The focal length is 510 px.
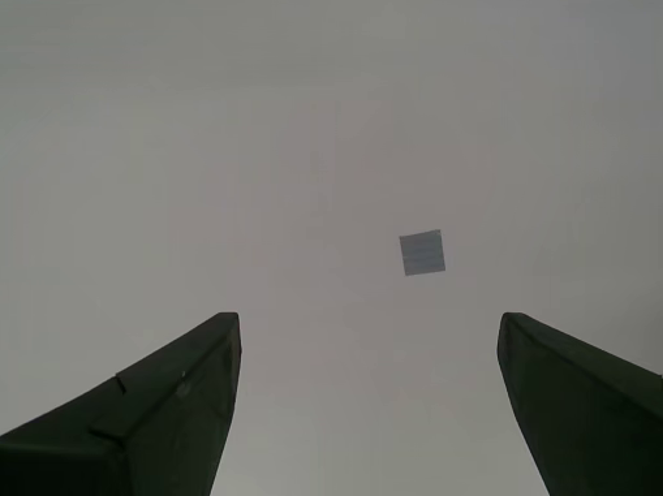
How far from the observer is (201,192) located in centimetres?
30.8

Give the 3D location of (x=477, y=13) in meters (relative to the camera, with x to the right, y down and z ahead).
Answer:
(0.082, -0.132, 0.288)

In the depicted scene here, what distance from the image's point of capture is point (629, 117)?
11.07 inches

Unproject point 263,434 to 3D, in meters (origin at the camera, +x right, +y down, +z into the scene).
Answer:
(-0.041, 0.113, 0.308)

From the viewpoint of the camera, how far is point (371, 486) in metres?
0.302

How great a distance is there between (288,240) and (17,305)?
0.600ft

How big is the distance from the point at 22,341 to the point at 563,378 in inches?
13.39

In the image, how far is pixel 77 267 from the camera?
1.042 ft

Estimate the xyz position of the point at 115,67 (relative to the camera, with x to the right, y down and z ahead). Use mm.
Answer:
(-134, -112, 312)

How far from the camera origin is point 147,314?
31.4 cm

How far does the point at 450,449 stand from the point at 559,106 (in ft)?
0.673

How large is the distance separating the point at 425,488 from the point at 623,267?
169 millimetres

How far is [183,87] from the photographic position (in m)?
0.307

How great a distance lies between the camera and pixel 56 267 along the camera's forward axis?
12.56 inches

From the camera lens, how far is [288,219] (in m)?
0.303

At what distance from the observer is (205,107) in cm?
30.6

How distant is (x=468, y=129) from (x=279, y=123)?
10.9 centimetres

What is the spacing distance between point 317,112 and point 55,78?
16.8cm
